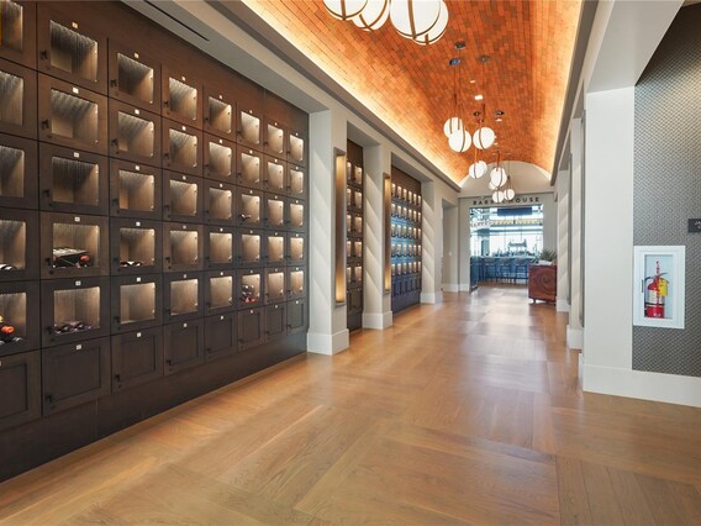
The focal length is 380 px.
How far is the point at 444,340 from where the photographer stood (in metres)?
5.89

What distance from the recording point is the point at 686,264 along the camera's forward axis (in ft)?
10.7

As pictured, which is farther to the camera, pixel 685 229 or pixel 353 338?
pixel 353 338

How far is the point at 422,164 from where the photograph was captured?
9.06 m

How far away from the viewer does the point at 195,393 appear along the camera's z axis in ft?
11.8

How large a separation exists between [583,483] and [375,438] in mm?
1327

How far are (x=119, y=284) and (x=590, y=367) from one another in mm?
4283

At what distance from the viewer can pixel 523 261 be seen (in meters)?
15.2

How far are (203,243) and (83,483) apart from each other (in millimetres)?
1995

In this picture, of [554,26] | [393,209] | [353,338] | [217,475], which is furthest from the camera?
[393,209]

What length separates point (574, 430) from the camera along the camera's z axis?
2.85 meters

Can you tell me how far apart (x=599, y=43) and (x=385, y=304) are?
503cm

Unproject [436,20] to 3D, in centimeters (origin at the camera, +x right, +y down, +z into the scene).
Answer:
(63, -178, 273)

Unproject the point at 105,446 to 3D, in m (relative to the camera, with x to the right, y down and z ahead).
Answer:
(-1.73, 1.30, 2.74)

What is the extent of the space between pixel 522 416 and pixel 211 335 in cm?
292

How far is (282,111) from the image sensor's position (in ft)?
15.5

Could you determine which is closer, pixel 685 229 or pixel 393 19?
pixel 393 19

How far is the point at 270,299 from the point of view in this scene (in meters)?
4.53

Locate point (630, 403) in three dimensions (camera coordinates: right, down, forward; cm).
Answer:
(257, 129, 334)

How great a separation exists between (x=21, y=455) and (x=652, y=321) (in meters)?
4.99

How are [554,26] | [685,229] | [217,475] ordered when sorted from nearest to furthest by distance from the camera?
1. [217,475]
2. [685,229]
3. [554,26]

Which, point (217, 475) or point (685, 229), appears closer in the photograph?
point (217, 475)

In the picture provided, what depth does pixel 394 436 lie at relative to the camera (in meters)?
2.79
